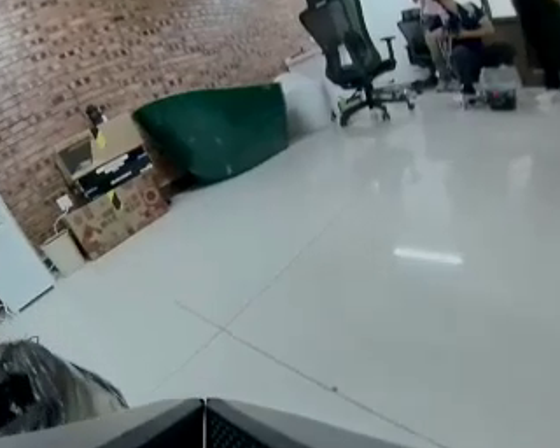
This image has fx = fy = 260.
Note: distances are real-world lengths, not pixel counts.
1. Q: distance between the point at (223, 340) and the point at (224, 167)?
Looks like 1.55 m.
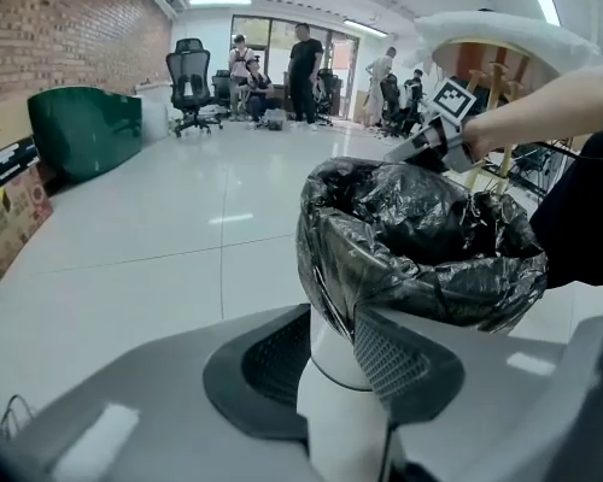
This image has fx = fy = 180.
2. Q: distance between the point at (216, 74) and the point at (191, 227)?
Looks like 4.59 m.
